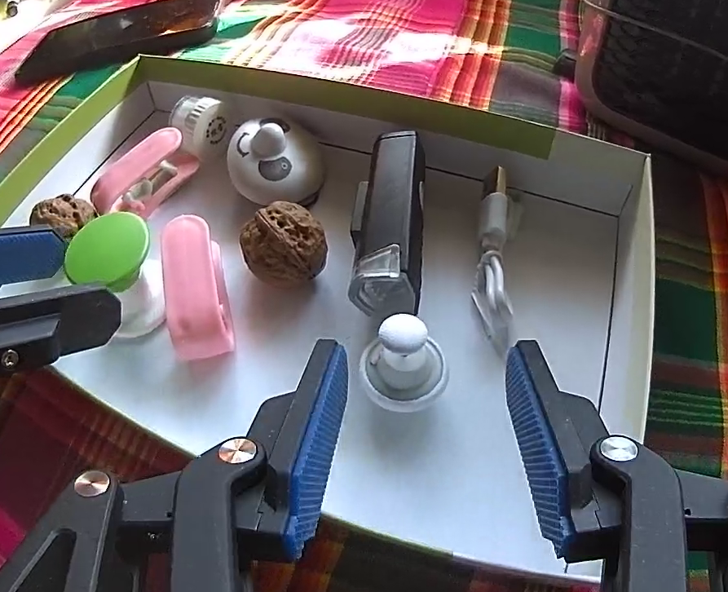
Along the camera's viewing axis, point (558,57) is 262 mm out.
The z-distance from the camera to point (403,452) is 143 mm.
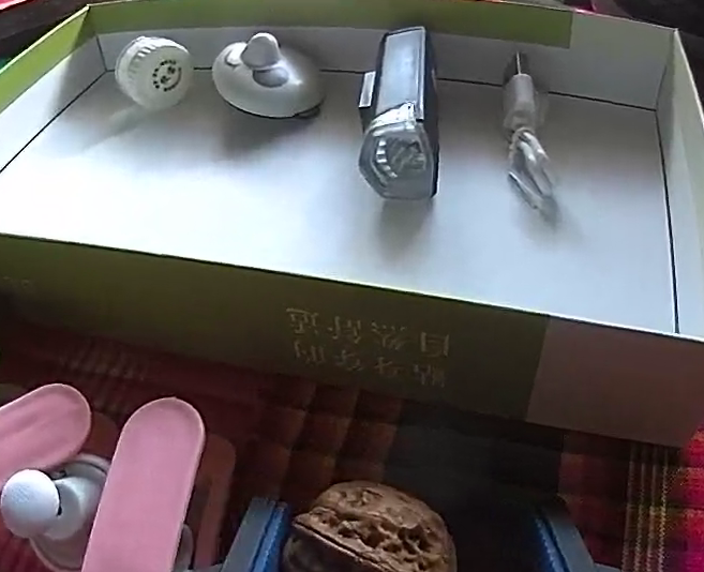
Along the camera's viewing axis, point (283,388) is 150 mm out.
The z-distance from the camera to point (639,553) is 115 mm.
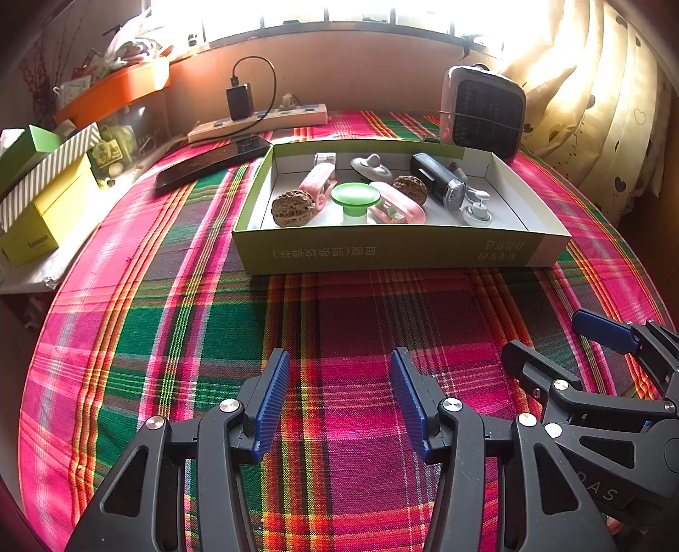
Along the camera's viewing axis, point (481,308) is 144 mm out.
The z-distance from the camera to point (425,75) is 408 mm.
